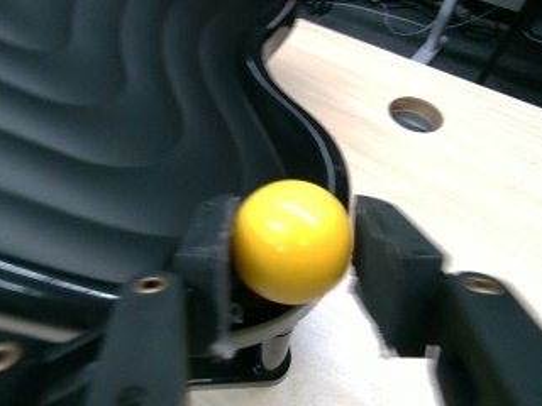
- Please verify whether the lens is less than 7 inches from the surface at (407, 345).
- Yes
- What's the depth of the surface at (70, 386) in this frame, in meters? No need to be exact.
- Around 0.06 meters
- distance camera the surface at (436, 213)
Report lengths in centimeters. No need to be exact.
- Around 27 centimeters
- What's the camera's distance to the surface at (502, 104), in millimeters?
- Around 359 millimeters
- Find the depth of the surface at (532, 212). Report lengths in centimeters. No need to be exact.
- Around 28 centimeters
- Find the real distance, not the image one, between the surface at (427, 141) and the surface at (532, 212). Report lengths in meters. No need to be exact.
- Around 0.10 meters
